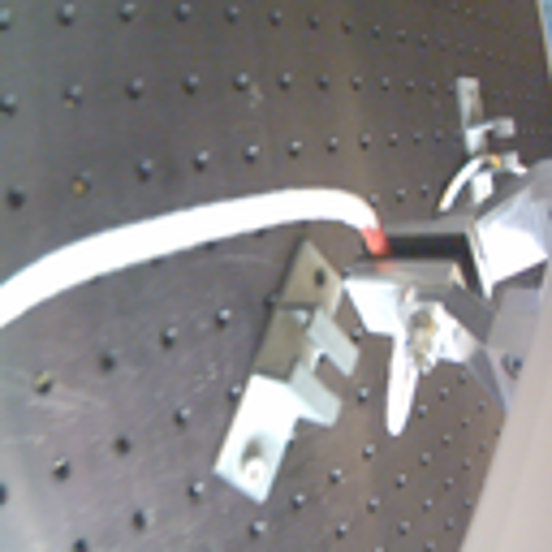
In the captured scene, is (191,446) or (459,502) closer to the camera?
(191,446)

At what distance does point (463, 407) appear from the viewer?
0.306 metres

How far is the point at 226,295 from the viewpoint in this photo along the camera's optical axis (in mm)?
195

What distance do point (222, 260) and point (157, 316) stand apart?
3.4 centimetres

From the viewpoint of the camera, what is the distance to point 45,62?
15.1cm

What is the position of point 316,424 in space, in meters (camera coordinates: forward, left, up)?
(0.224, -0.022, -0.054)

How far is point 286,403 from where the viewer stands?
203 mm

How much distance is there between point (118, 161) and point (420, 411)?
0.215m

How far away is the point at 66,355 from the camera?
15.6 centimetres

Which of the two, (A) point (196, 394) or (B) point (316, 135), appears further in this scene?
(B) point (316, 135)

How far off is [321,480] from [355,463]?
2.5 cm

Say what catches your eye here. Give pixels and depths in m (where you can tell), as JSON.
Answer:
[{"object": "cable", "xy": [196, 235]}, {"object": "fixture", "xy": [291, 373], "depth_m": 0.180}]

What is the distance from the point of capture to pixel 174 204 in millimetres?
182

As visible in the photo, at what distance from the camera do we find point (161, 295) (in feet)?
0.585

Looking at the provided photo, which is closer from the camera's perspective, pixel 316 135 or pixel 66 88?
pixel 66 88

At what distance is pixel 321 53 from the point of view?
0.231 m

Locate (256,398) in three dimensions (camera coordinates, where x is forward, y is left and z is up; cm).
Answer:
(19.9, 0.7, -3.9)

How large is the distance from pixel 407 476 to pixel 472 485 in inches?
3.42
